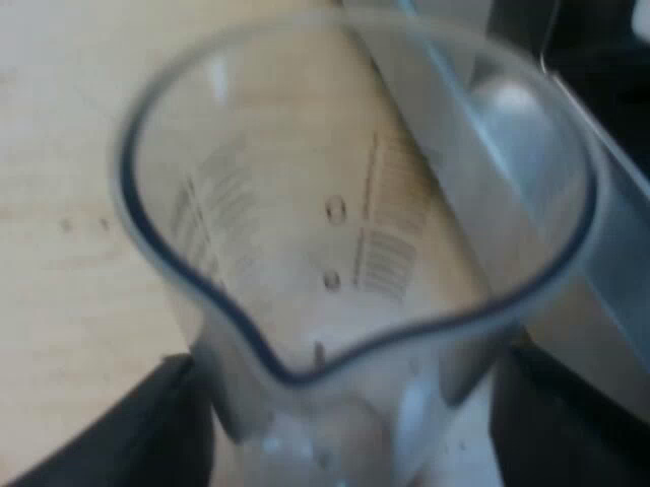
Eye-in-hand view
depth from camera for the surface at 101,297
About 18.4 cm

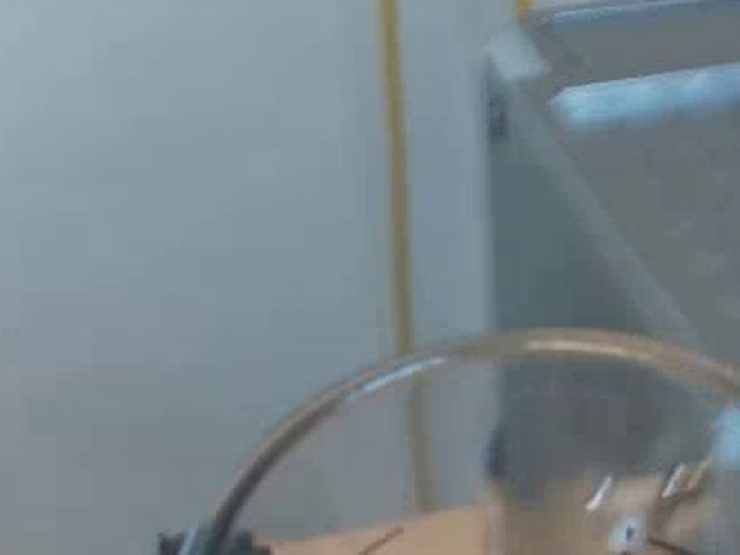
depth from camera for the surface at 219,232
About 104.6 cm

